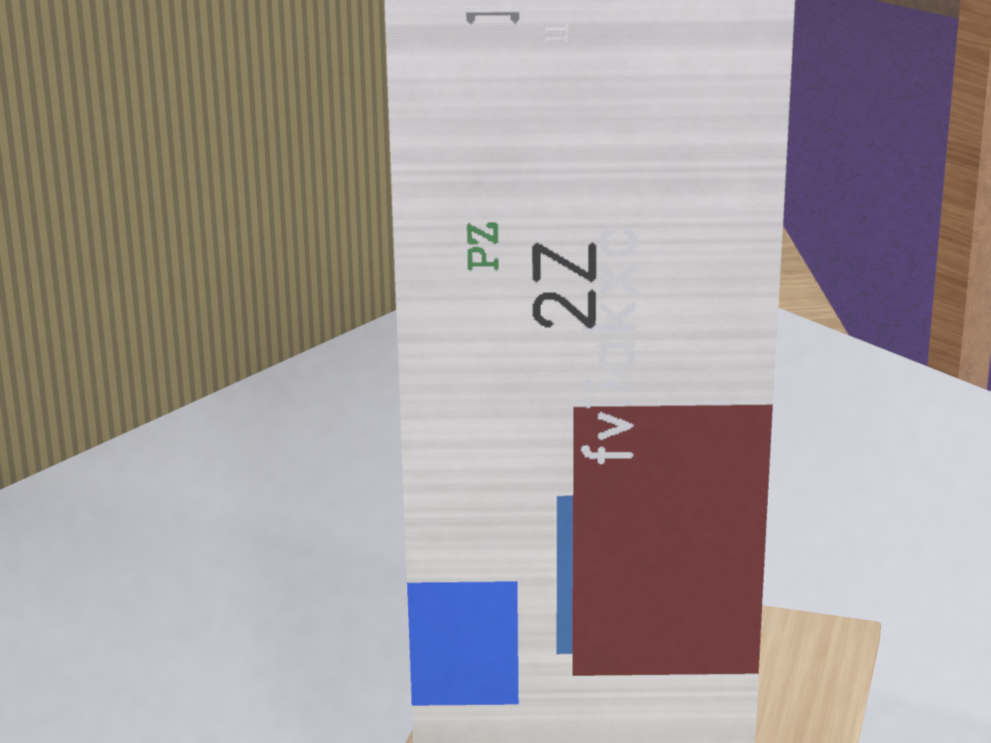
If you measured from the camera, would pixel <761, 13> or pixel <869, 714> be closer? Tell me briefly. Of pixel <761, 13> and pixel <869, 714>, the camera is closer to pixel <761, 13>.
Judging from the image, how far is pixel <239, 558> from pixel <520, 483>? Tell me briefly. The segment joining pixel <239, 558> and pixel <520, 483> has a length of 28.6 inches.
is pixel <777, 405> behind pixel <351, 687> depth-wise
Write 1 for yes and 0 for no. 1
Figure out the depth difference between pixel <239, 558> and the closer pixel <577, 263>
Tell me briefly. From the camera, pixel <239, 558> is more distant than pixel <577, 263> by 28.8 inches.
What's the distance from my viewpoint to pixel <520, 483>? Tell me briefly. Measured from the camera, pixel <520, 483> is 17.9 inches away.
